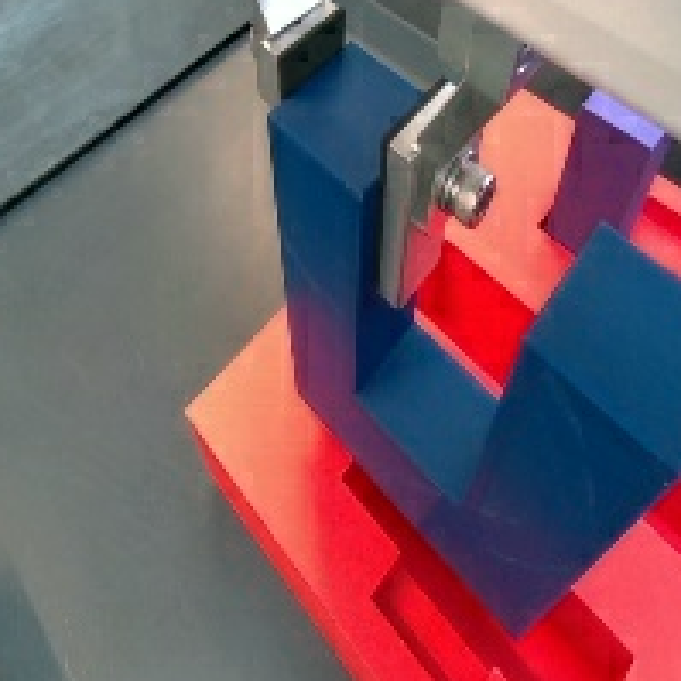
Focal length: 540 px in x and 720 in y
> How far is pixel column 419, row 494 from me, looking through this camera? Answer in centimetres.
roughly 17.4 centimetres
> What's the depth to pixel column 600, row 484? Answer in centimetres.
roughly 10.7 centimetres
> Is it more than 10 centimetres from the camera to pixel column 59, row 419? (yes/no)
yes
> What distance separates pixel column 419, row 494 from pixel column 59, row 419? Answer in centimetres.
roughly 21.0 centimetres
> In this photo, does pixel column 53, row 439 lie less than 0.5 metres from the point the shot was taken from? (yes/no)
yes
